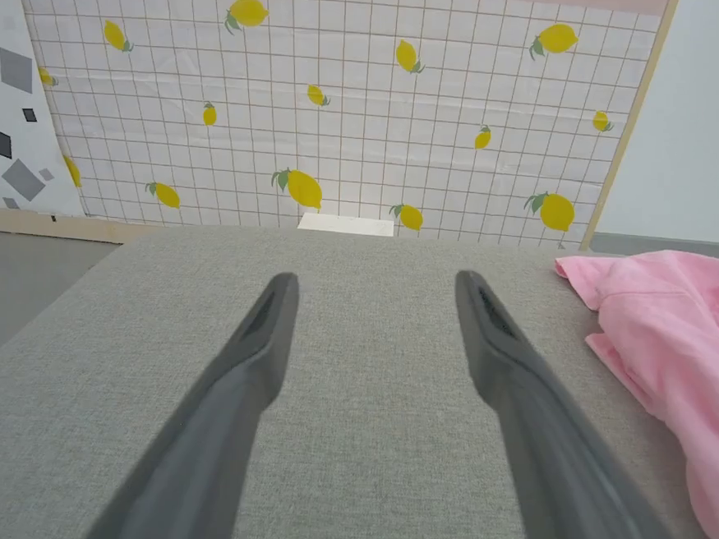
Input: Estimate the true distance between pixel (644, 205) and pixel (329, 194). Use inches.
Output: I get 30.1in.
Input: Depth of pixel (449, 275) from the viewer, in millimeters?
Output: Pixel (449, 275) sits about 354mm away.
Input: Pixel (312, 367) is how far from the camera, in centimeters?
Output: That's 26.0cm.
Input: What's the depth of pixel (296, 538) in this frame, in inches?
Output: About 7.1in.
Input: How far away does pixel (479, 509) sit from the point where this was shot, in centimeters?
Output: That's 19.3cm.
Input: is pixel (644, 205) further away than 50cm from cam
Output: Yes
